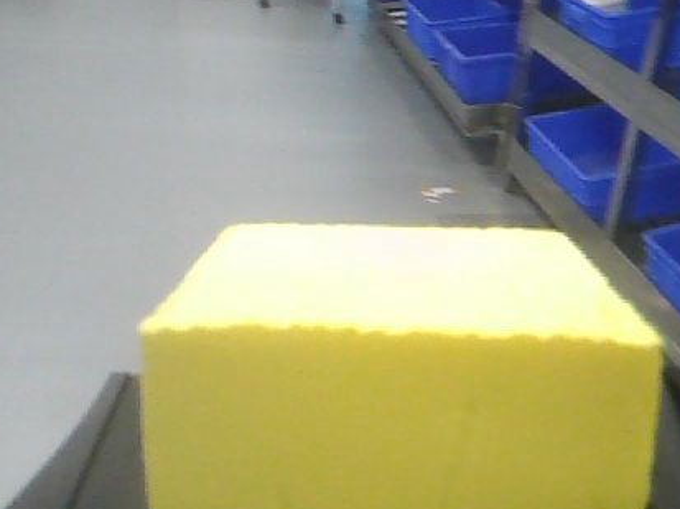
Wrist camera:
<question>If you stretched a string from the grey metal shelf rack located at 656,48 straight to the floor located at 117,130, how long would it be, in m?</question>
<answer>1.59 m</answer>
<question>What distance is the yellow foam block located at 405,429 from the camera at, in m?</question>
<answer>0.08 m</answer>
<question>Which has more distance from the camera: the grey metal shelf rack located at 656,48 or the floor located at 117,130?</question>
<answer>The floor</answer>
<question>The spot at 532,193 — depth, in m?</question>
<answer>2.20 m</answer>
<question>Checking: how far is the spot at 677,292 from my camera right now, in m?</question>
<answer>1.58 m</answer>
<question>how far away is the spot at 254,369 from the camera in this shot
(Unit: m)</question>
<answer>0.08 m</answer>
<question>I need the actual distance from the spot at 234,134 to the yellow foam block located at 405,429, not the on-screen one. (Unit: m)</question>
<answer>2.57 m</answer>
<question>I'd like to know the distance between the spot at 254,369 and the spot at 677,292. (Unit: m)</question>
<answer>1.65 m</answer>
